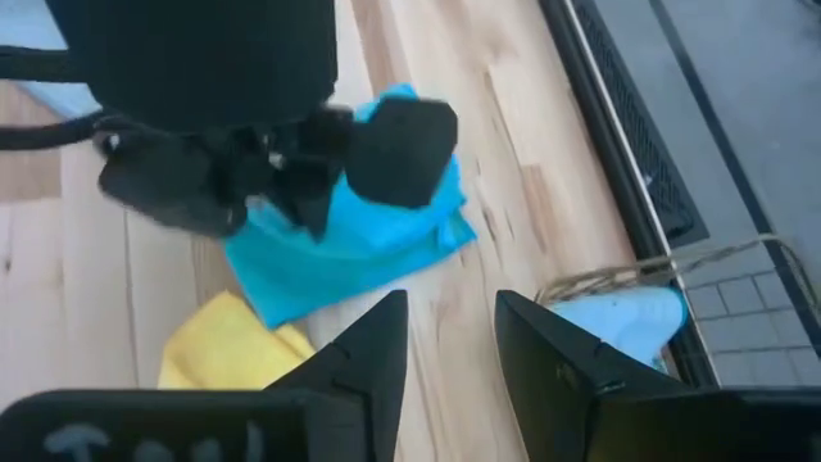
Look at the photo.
> To get the yellow towel @ x=223, y=354 over to the cyan terry cloth @ x=382, y=241, would it have to go right or left in the image?
right
> Measured from the yellow towel @ x=223, y=354, is the cyan terry cloth @ x=382, y=241 up or down in the camera frame?
up
